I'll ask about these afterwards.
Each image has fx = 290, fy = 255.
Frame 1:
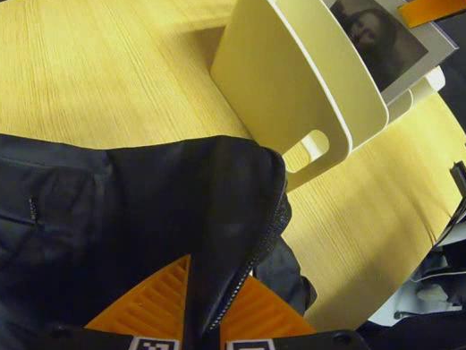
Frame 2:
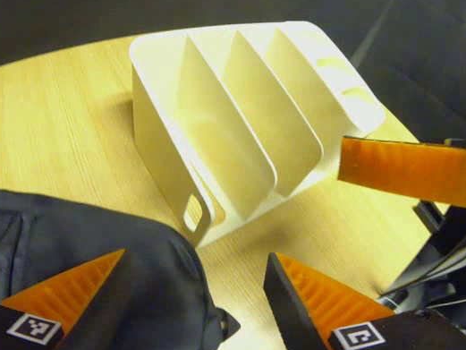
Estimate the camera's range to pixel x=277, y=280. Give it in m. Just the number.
0.130
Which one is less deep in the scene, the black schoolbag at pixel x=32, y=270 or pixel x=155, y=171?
black schoolbag at pixel x=32, y=270
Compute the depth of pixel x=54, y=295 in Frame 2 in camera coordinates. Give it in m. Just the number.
0.088
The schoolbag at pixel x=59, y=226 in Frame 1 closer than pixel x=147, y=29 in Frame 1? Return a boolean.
true
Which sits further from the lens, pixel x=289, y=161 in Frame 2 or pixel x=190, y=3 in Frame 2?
pixel x=190, y=3 in Frame 2
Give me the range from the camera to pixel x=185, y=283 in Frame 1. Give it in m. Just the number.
0.117
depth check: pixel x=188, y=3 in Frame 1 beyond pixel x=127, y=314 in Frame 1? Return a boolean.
true
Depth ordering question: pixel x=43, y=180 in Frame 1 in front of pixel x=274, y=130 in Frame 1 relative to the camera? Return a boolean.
true
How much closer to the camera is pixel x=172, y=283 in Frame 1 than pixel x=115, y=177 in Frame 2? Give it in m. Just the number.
0.274
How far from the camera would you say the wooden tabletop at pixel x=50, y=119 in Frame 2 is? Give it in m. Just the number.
0.408
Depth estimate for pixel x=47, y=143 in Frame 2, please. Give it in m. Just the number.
0.384
